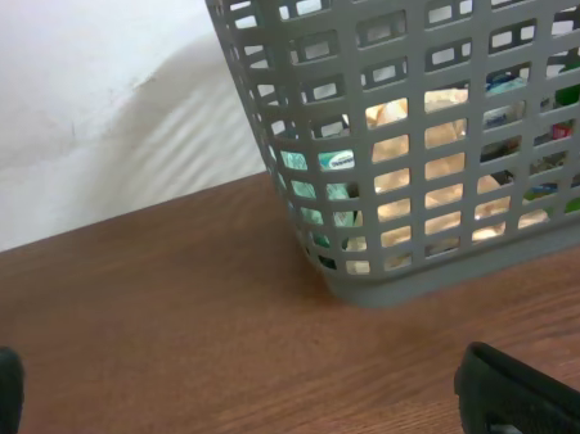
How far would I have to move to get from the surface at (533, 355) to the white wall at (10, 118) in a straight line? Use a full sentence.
The segment joining the surface at (533, 355) and the white wall at (10, 118) has a length of 61.3 cm.
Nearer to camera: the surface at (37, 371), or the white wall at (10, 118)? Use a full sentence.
Of the surface at (37, 371) and the white wall at (10, 118), the camera is closer to the surface at (37, 371).
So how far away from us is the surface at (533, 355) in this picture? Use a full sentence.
The distance between the camera and the surface at (533, 355) comes out to 28.3 cm.
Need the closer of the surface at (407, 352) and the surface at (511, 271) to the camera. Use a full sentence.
Looking at the surface at (407, 352) and the surface at (511, 271), the camera sits closer to the surface at (407, 352).
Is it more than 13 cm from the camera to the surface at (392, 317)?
yes
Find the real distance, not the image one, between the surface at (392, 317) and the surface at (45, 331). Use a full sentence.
The distance from the surface at (392, 317) to the surface at (45, 331) is 33.9 cm.
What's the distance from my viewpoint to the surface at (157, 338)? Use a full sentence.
The surface at (157, 338) has a depth from the camera of 36.4 cm.
